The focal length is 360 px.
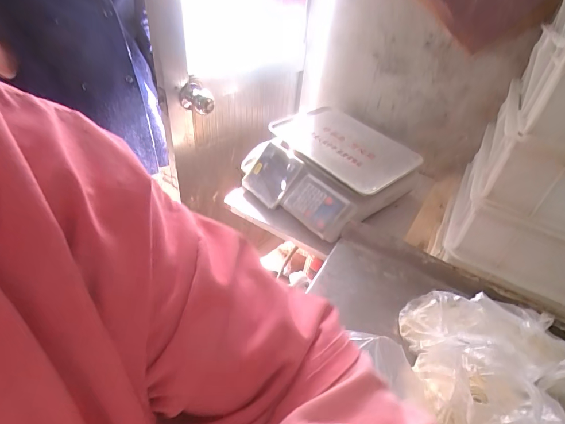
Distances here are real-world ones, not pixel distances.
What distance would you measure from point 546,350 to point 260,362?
563mm

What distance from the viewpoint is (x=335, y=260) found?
28.91 inches

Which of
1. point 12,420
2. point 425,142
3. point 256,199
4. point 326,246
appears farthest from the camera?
point 425,142

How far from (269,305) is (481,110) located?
3.010ft

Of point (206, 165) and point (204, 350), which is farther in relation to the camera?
point (206, 165)

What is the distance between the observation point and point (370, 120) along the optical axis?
1.024 meters

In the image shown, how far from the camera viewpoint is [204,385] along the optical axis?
7.11 inches

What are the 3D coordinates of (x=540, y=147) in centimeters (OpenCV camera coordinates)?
(35.4, -8.9, 49.6)

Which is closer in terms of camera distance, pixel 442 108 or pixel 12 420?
pixel 12 420

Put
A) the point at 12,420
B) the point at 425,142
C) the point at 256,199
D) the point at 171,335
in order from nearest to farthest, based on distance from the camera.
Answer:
1. the point at 12,420
2. the point at 171,335
3. the point at 256,199
4. the point at 425,142

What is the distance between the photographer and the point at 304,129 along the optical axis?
0.936 m

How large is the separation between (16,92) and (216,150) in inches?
34.72

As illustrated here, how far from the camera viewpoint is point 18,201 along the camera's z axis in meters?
0.134

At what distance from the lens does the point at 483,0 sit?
0.701 meters

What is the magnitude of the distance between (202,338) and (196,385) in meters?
0.025

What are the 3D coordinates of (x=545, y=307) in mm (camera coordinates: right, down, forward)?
(452, 163, 620)

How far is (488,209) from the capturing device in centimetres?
59.4

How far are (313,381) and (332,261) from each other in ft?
1.801

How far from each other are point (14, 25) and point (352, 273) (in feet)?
3.053

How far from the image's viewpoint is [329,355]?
20.2 centimetres

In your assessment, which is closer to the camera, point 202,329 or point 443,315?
point 202,329

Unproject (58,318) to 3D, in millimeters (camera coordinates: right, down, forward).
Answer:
(-88, 42, 142)

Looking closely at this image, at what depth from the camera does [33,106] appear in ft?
0.520
